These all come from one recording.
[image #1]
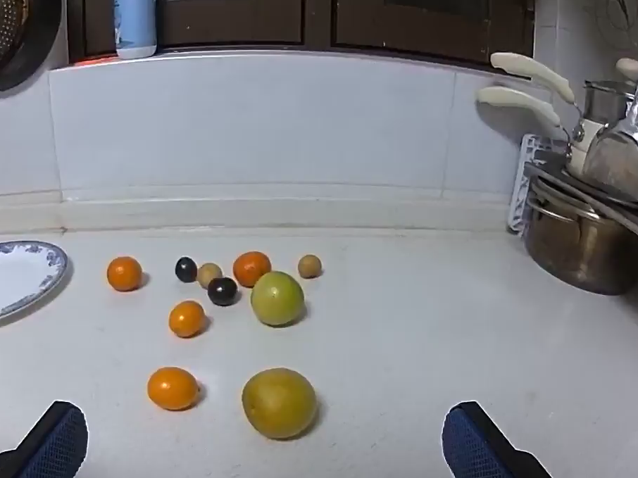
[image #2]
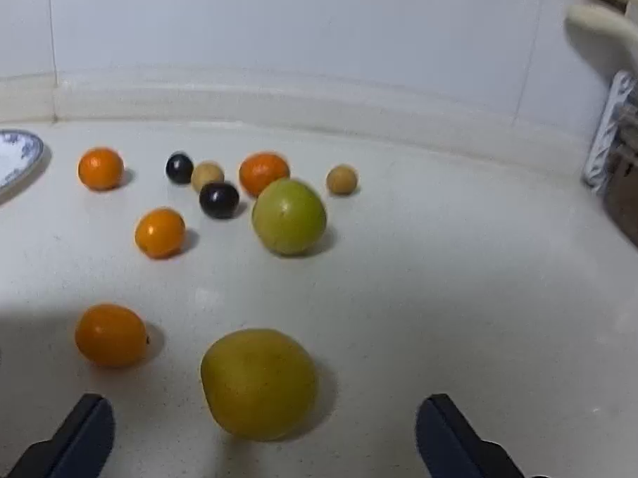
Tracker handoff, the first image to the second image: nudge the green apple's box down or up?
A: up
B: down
A: up
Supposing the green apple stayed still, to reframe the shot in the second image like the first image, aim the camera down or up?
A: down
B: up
B: up
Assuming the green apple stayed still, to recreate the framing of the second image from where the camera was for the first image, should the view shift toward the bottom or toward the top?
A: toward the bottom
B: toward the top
A: toward the bottom
